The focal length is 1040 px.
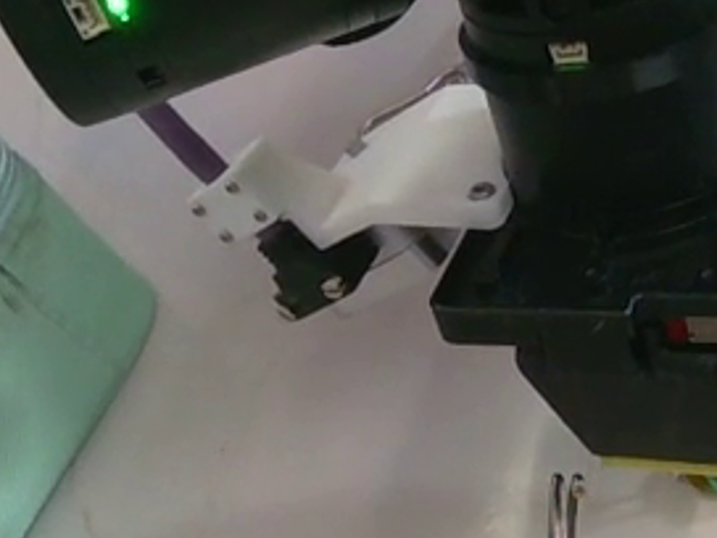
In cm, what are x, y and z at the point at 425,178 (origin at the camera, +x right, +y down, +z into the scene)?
(1.6, -2.0, 23.4)

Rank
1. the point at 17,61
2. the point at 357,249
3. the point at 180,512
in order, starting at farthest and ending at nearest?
the point at 17,61
the point at 180,512
the point at 357,249

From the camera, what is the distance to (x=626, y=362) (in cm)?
19.4

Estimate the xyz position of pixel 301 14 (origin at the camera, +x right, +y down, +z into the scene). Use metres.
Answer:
(-0.008, -0.039, 0.164)

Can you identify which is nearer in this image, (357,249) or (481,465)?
(357,249)

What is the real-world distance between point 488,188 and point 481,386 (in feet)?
0.41

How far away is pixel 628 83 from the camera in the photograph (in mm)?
180

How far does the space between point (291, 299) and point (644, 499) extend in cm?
11.5

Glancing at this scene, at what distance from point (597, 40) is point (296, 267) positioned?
0.10 meters

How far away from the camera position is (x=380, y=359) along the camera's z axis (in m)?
0.36

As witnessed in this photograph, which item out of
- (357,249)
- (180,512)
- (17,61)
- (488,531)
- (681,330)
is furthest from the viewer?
(17,61)

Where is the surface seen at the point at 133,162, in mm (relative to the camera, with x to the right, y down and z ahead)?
(-103, -50, 510)

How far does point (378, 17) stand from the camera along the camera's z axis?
0.557ft

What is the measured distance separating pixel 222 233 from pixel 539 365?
79 mm

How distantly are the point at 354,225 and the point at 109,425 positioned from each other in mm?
199

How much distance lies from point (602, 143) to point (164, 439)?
0.24 metres

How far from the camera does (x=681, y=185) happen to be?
0.633ft

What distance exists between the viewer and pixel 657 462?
245 mm

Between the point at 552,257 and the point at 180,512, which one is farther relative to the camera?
the point at 180,512

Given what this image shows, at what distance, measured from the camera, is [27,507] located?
0.38m

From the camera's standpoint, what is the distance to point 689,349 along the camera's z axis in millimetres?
190

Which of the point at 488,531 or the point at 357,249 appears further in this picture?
the point at 488,531

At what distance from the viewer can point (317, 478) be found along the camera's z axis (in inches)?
13.54
